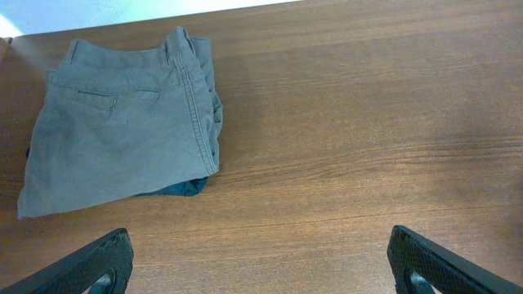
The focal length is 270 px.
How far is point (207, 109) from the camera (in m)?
0.349
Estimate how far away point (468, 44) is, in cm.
49.6
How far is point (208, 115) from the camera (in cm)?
34.6
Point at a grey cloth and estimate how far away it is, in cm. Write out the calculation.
Location: (127, 126)
Edges: (33, 130), (221, 108)
Span in the image = √((221 − 33)² + (130 − 108)²) = 189 px
Physical span ≈ 25.3 cm
Distance = focal length × physical span ÷ span in the image = 270 × 25.3 ÷ 189 = 36.1 cm
